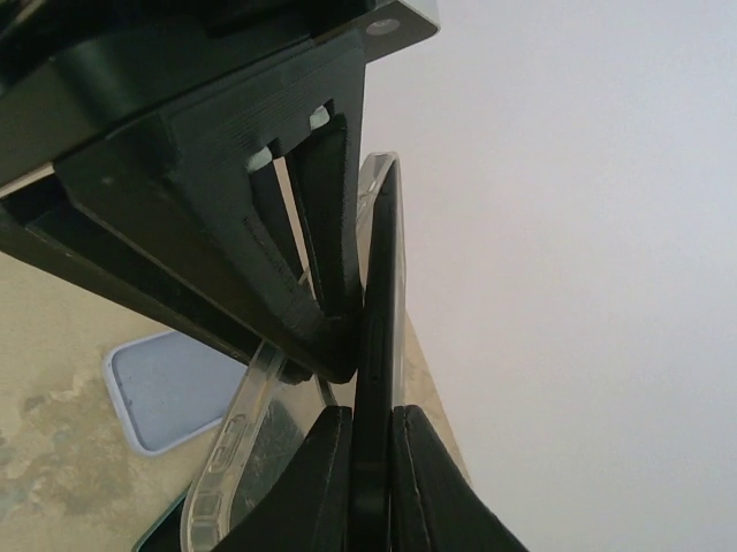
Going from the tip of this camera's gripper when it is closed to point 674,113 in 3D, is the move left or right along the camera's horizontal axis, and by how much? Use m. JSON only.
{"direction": "right", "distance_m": 0.265}

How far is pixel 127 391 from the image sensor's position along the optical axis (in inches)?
11.51

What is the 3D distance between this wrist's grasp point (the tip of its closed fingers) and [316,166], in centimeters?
6.0

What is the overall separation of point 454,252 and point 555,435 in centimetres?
23.6

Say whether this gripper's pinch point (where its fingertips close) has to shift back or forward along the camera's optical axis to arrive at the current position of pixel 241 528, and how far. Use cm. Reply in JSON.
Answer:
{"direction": "back", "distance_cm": 4.4}

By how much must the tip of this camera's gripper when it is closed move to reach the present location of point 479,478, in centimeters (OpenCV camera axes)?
(14.0, 22.7, 47.2)

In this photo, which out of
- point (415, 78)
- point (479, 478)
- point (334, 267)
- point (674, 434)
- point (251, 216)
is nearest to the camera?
point (251, 216)

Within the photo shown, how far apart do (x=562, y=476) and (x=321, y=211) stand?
52.4 centimetres

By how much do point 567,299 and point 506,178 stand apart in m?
0.143

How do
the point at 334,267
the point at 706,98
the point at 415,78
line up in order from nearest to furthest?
the point at 334,267, the point at 706,98, the point at 415,78

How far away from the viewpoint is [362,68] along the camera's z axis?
101 millimetres

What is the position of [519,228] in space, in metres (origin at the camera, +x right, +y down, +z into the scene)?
(0.162, -0.049, 0.484)

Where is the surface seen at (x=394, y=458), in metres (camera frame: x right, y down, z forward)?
(0.004, 0.031, 0.075)

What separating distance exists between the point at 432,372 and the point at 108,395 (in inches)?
15.16

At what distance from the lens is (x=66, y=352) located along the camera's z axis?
0.275m

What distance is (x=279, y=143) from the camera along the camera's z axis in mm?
76

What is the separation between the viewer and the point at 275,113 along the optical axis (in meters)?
0.074

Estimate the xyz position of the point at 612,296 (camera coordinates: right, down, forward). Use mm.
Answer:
(242, 22, 445)

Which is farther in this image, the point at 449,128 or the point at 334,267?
the point at 449,128

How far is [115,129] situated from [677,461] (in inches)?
21.59

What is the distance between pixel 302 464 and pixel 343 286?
2.01 inches

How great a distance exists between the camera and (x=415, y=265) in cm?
56.4

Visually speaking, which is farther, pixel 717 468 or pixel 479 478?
pixel 479 478

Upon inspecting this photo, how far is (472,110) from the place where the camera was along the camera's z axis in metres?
0.489

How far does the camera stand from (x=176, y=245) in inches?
2.67

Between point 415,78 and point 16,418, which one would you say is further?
point 415,78

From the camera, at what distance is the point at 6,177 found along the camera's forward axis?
65 mm
